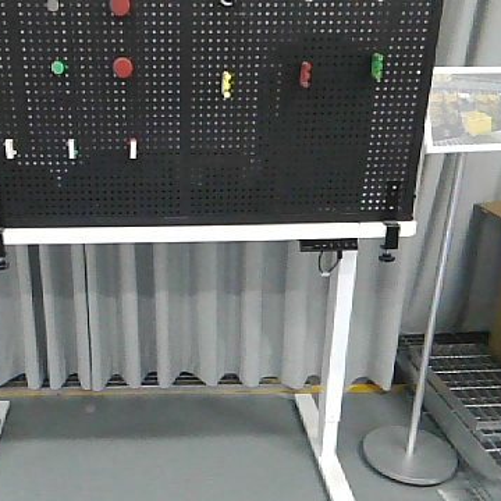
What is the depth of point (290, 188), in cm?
146.8
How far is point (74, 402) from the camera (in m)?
2.404
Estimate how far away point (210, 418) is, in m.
2.338
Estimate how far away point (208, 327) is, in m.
2.328
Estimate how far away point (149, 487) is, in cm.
203.5
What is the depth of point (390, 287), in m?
2.296
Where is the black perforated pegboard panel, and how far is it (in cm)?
(81, 112), 138.2 cm
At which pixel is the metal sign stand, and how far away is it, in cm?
(469, 109), 167.2 cm
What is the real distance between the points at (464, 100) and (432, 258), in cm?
85.6
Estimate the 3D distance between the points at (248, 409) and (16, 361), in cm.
83.8
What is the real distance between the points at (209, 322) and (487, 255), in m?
1.062
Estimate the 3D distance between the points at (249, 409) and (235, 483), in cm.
43.4
